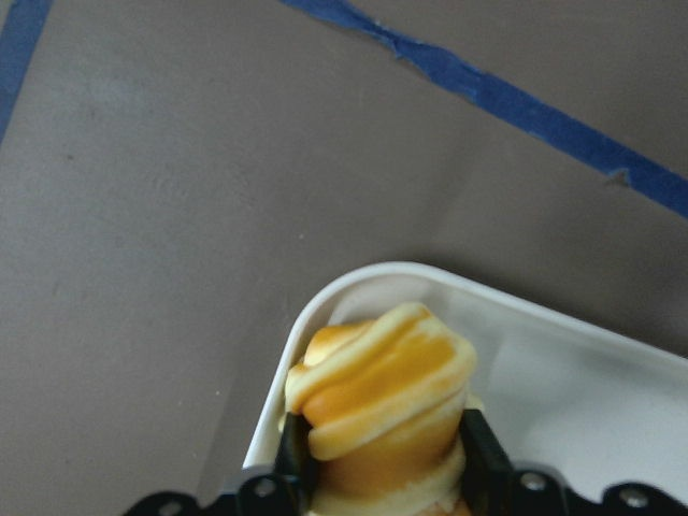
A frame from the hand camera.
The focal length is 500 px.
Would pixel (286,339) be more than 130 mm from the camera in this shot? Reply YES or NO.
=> YES
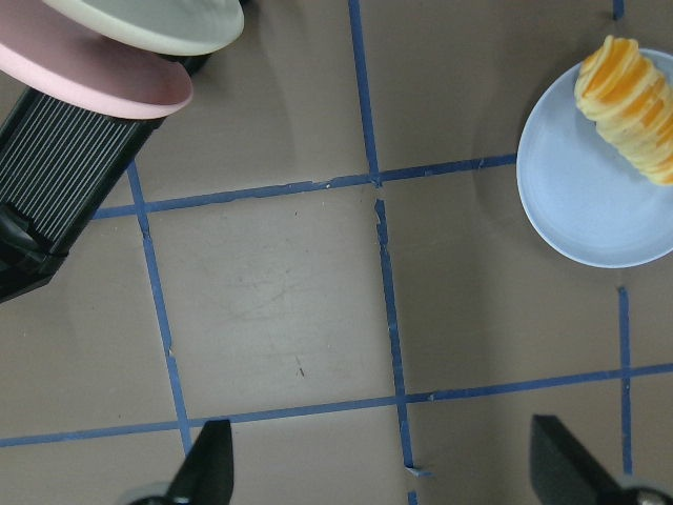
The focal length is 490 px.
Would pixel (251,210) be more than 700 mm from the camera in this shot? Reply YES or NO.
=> NO
